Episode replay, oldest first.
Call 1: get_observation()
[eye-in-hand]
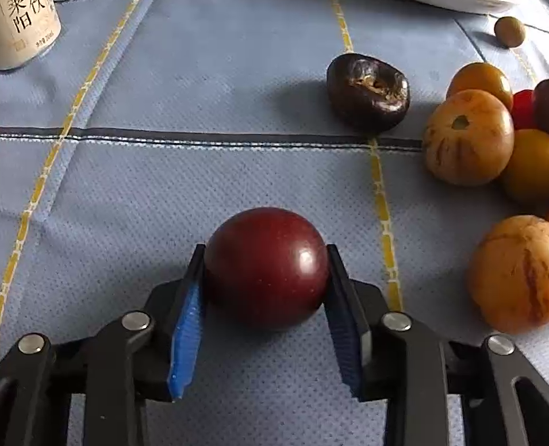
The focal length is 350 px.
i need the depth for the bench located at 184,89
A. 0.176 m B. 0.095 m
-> A
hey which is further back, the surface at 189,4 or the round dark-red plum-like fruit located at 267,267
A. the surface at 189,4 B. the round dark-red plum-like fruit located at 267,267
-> A
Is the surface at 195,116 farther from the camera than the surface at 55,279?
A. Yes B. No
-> A
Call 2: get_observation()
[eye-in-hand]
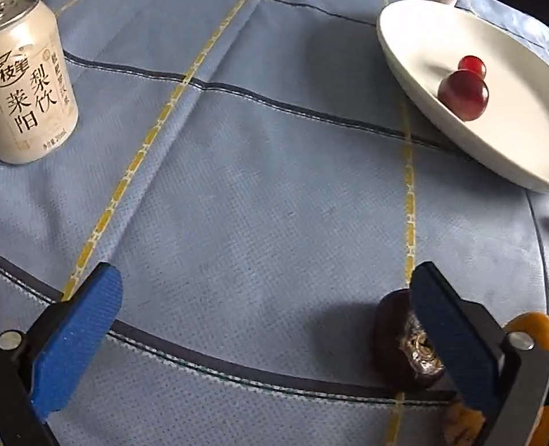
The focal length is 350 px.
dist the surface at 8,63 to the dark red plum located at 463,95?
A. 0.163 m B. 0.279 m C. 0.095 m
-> B
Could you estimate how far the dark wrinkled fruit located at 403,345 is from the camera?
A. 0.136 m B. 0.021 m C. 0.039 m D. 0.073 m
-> A
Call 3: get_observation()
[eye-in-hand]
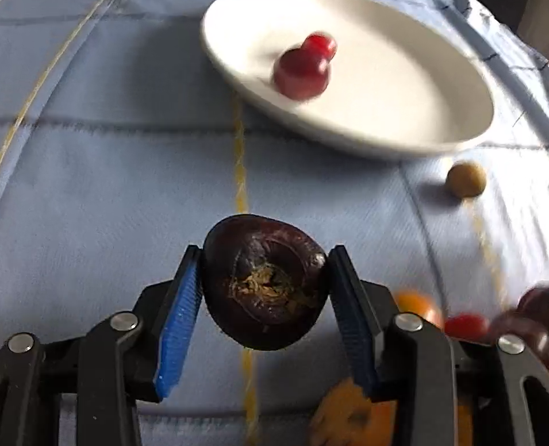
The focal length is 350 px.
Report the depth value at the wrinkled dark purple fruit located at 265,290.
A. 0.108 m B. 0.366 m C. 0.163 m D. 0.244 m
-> A
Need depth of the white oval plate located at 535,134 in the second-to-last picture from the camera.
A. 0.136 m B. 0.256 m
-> B
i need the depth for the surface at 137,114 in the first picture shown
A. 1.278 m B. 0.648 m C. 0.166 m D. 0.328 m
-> C
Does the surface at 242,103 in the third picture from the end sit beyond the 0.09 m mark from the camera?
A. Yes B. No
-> A
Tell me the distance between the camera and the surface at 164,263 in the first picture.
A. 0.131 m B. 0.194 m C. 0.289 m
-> A
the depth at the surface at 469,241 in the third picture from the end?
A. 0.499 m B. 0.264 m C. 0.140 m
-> C
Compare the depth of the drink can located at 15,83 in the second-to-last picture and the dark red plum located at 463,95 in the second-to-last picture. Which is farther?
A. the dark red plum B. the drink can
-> A
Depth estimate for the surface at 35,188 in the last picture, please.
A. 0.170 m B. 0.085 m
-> A
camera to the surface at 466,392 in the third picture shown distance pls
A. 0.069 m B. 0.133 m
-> A
